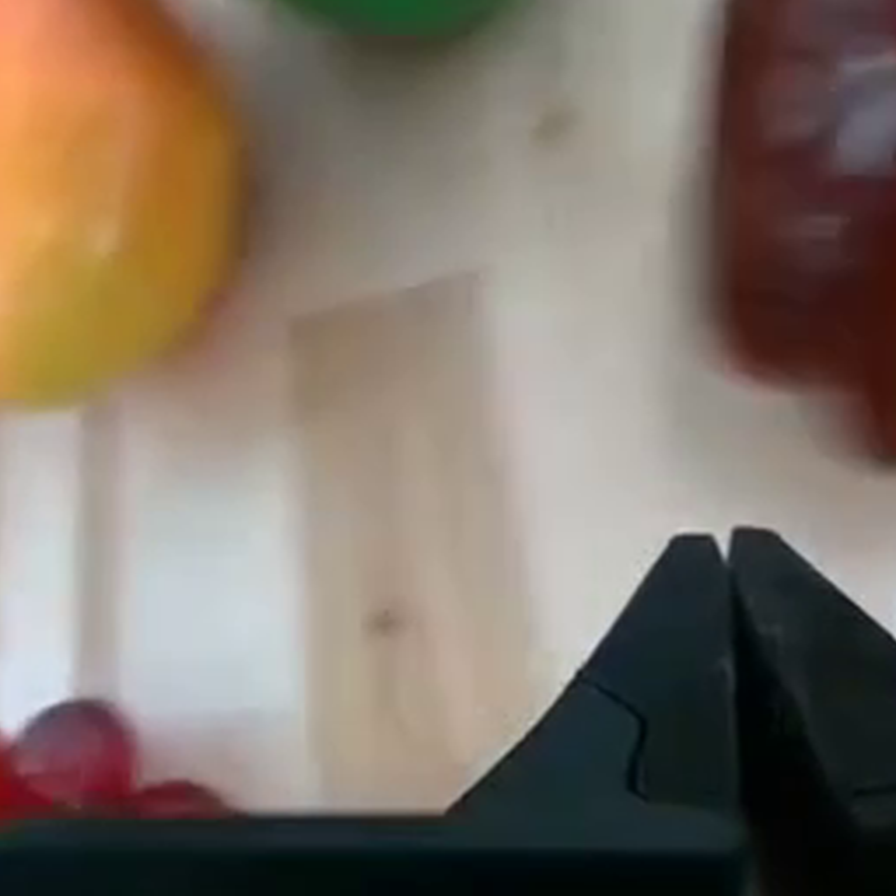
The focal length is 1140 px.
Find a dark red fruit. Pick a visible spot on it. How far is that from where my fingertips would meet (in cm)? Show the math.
Where the fingertips would meet: at (717, 597), depth ~ 10.9 cm
Dark red fruit: at (75, 754), depth ~ 16.3 cm
Forward = object depth - fingertip depth = 16.3 - 10.9 = 5.4 cm
Right of the fingertips ~ -8.7 cm
Down from the fingertips ~ 3.2 cm
Straight-line distance = sqrt(forward**2 + right**2 + down**2) = sqrt(5.4**2 + (-8.7)**2 + 3.2**2) = 10.7 cm
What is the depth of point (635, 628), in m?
0.083
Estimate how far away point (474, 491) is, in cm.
18.7
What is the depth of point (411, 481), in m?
0.190
